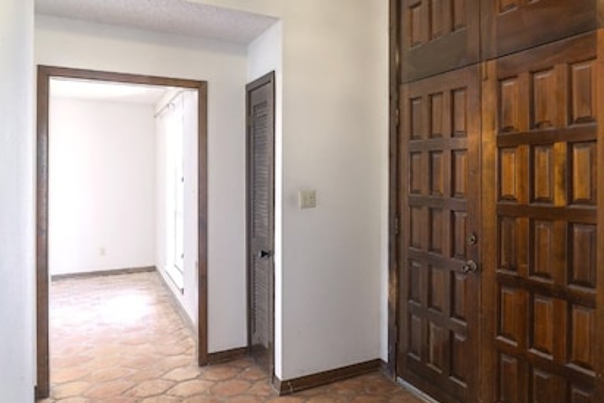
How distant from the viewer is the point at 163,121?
22.8 ft

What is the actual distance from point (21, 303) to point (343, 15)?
2.62m

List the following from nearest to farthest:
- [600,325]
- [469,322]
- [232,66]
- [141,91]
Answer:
[600,325]
[469,322]
[232,66]
[141,91]

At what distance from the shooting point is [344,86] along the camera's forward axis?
3.38 m

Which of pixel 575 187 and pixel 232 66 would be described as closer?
pixel 575 187

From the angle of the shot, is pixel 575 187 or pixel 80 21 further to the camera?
pixel 80 21

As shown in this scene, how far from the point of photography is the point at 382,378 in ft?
11.2

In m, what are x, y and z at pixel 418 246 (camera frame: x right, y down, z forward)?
(0.78, 0.30, 3.06)

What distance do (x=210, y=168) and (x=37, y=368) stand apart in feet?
5.82

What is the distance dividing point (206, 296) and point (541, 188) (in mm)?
2689

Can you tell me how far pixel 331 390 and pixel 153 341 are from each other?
6.41ft

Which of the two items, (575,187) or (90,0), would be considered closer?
(575,187)

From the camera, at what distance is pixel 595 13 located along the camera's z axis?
5.94 feet

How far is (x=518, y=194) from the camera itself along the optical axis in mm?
2223

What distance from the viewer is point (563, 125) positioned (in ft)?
6.47

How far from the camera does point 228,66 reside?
3.87m

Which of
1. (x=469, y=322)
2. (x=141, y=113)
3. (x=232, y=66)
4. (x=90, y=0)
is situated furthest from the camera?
(x=141, y=113)

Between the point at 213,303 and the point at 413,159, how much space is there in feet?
6.49

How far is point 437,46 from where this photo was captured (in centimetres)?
279

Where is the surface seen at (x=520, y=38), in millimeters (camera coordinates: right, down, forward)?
(1086, -807, 2189)

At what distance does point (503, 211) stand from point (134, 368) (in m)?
3.09

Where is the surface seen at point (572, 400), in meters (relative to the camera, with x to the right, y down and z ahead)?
(1.23, 0.90, 1.98)

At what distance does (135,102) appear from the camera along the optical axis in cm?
746
